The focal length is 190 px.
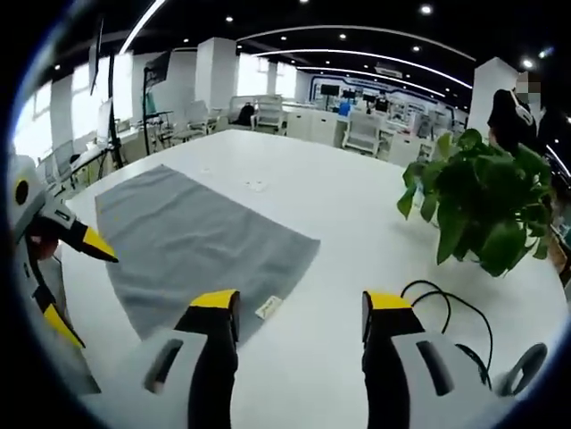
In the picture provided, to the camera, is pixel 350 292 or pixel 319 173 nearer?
pixel 350 292

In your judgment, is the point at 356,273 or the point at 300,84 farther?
the point at 300,84

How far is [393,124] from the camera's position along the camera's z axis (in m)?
2.51

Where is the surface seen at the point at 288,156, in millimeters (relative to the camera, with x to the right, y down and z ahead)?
(-29, -215, 762)

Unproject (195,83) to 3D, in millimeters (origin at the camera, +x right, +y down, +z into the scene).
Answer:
(-2407, -3021, 3345)

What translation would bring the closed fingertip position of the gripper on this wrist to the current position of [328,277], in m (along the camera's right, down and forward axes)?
(0.042, 0.056, 0.162)

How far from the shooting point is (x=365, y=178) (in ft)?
2.13

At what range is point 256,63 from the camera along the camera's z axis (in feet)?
15.37

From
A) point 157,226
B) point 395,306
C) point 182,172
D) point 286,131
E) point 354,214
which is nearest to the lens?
point 395,306

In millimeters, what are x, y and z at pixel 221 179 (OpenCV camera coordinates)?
(-228, -92, 549)

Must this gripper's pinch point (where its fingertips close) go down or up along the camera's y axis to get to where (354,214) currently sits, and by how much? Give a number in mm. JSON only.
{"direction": "up", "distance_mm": 41}

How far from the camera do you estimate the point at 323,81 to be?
19.349 feet

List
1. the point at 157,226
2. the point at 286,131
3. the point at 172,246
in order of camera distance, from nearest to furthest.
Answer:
the point at 172,246 → the point at 157,226 → the point at 286,131

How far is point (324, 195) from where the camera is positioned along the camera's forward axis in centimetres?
51.5

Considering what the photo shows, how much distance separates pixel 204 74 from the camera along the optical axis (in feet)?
10.37

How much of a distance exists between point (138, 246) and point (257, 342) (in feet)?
0.99

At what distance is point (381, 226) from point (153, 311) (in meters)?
0.48

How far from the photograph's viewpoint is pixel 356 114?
90.73 inches

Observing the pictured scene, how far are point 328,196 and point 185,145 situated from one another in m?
0.85

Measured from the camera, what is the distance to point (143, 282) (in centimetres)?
22.2

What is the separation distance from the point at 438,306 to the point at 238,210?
46.1 cm

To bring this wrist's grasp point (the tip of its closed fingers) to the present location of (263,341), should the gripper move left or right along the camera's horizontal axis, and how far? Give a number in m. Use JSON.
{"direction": "left", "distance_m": 0.052}

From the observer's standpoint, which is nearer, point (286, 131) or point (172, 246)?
point (172, 246)

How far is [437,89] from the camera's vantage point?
401.8cm

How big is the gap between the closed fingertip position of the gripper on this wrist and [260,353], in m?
0.14

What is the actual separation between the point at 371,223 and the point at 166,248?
1.470 feet

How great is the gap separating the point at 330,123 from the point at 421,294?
2549 millimetres
